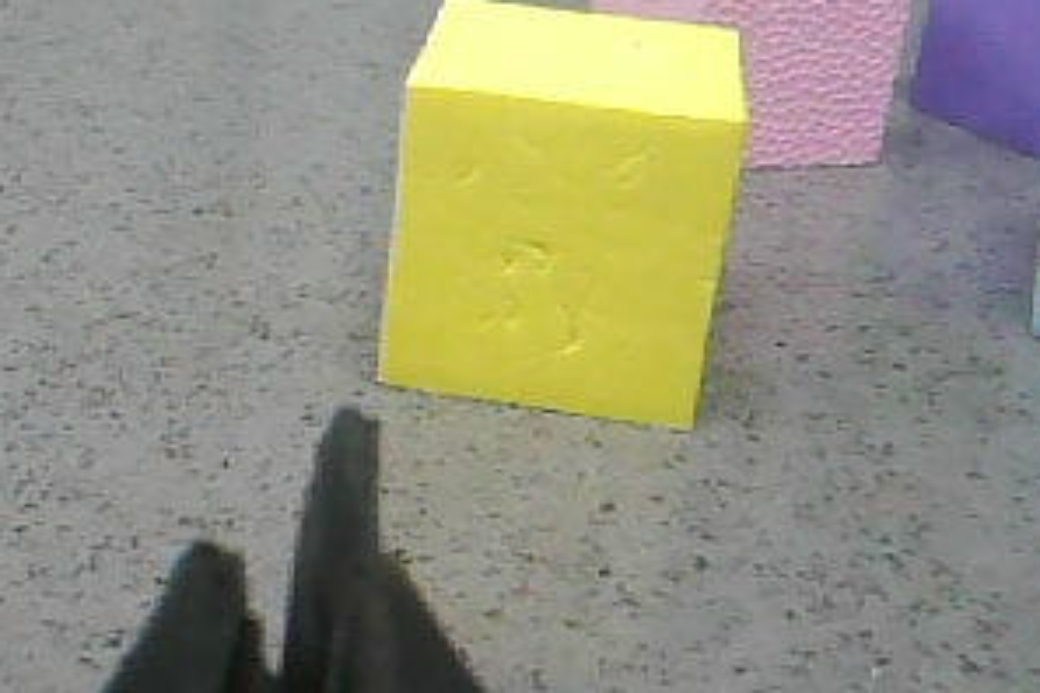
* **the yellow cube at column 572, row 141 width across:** 6 cm.
